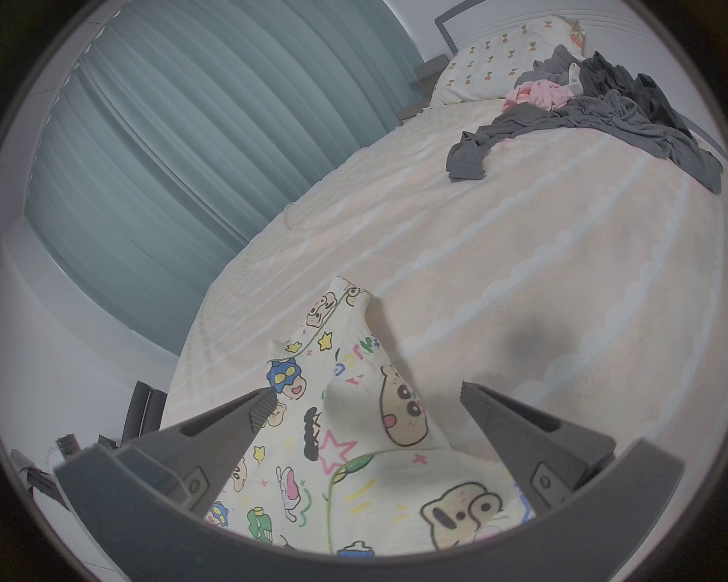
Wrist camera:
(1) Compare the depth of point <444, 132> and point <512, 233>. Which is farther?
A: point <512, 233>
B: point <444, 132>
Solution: B
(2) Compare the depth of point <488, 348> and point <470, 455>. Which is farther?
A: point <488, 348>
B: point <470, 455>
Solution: A
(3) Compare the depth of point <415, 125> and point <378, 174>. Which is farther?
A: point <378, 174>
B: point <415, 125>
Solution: B
